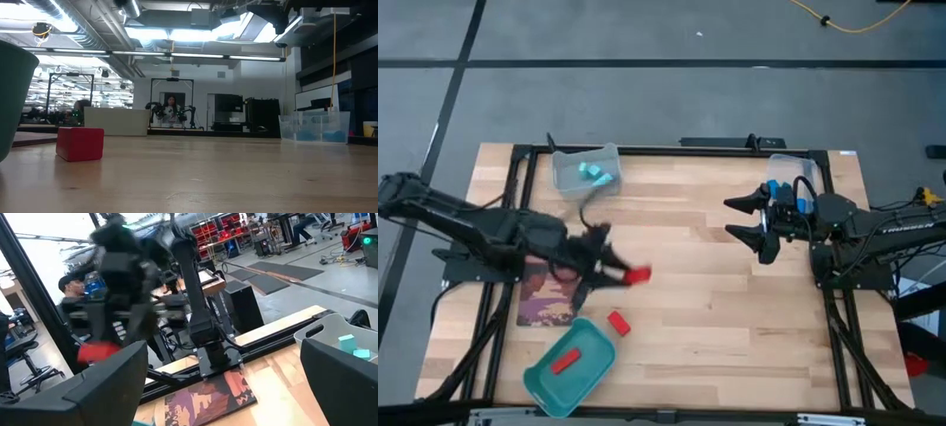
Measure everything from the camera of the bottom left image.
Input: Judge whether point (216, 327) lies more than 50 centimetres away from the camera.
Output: Yes
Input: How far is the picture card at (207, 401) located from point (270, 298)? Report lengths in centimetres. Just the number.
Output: 319.0
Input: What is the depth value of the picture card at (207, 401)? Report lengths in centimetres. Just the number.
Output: 59.5
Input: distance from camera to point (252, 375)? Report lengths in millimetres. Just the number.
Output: 629
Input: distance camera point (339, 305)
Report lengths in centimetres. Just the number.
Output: 255.3
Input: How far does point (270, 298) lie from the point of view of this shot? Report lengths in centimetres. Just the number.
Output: 352.1
